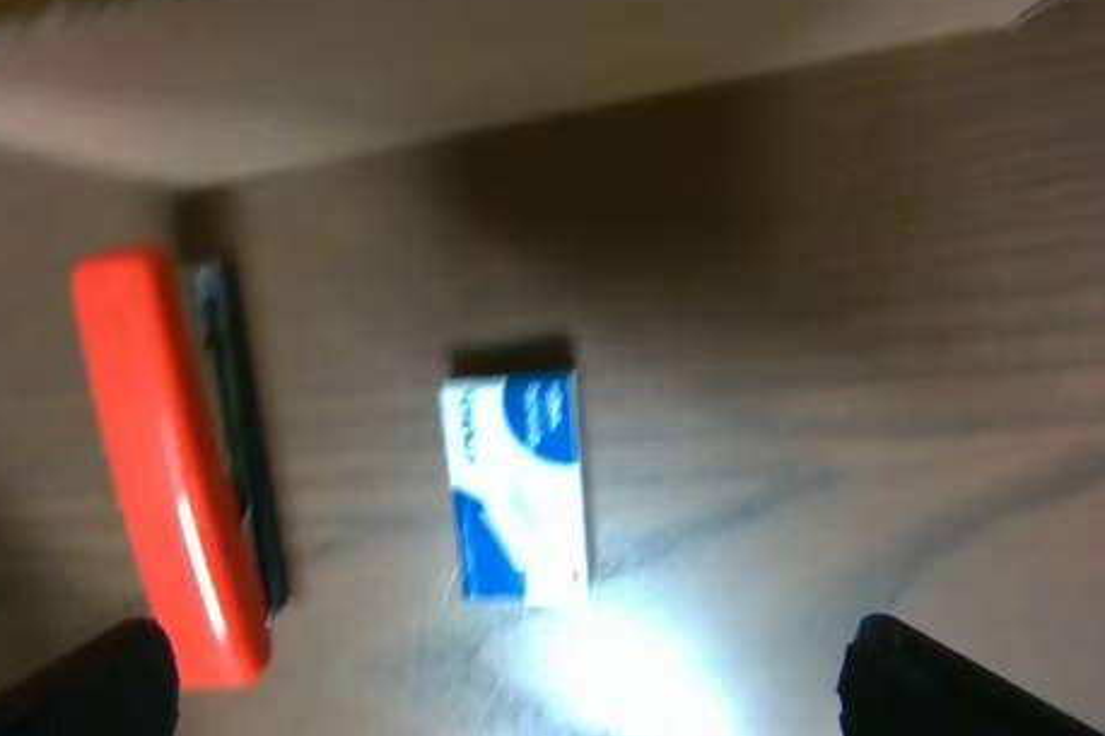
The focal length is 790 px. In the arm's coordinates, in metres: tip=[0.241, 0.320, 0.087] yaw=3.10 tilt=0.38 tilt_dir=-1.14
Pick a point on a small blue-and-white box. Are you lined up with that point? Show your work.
Small blue-and-white box: pixel (519, 483)
Where the gripper would land: (567, 517)
Offset right in the picture ≈ -0.010 m
Offset up in the picture ≈ 0.008 m
Picture right, in the arm's axes = (cos(yaw), sin(yaw)) = (cos(3.10), sin(3.10)) = (-0.999, 0.042)
Picture up, in the arm's axes = (-sin(yaw), cos(yaw)) = (-0.042, -0.999)
Move = offset right × picture right + offset up × picture up = -0.010 × (-0.999, 0.042) + 0.008 × (-0.042, -0.999) = (0.010, -0.008) m
Goal = tip + move = (0.241, 0.320) + (0.010, -0.008) = (0.251, 0.312) m
Length of the move = √(0.010² + (-0.008)²) = 0.013 m
Lined up (within 0.02 m)? 0.013 < 0.02, so yes
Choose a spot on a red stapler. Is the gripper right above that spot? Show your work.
Red stapler: pixel (170, 459)
Where the gripper would land: (567, 517)
Offset right in the picture ≈ -0.083 m
Offset up in the picture ≈ 0.014 m
Picture right, in the arm's axes = (cos(yaw), sin(yaw)) = (cos(3.10), sin(3.10)) = (-0.999, 0.042)
Picture up, in the arm's axes = (-sin(yaw), cos(yaw)) = (-0.042, -0.999)
Move = offset right × picture right + offset up × picture up = -0.083 × (-0.999, 0.042) + 0.014 × (-0.042, -0.999) = (0.082, -0.017) m
Goal = tip + move = (0.241, 0.320) + (0.082, -0.017) = (0.323, 0.303) m
Length of the move = √(0.082² + (-0.017)²) = 0.084 m
Lined up (within 0.02 m)? 0.084 ≥ 0.02, so no
